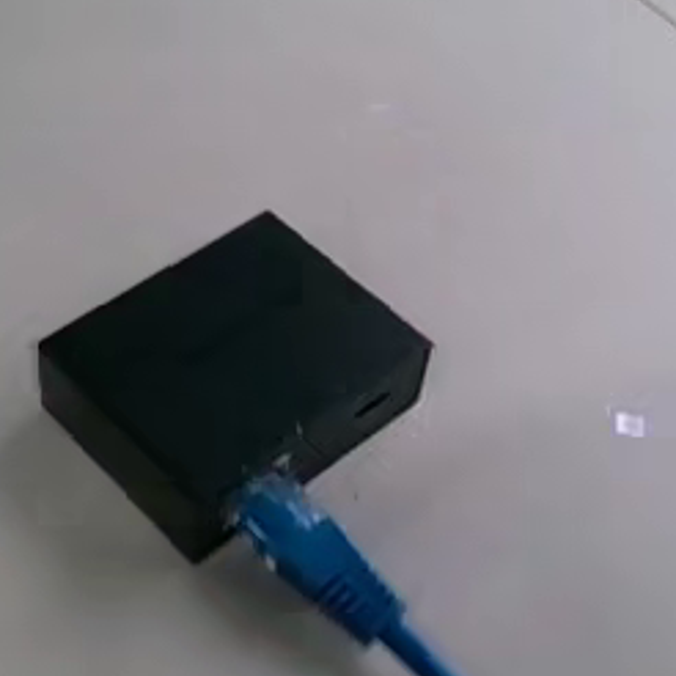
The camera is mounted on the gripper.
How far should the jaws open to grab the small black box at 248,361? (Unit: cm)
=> 5.9
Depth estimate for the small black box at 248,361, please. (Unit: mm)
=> 192
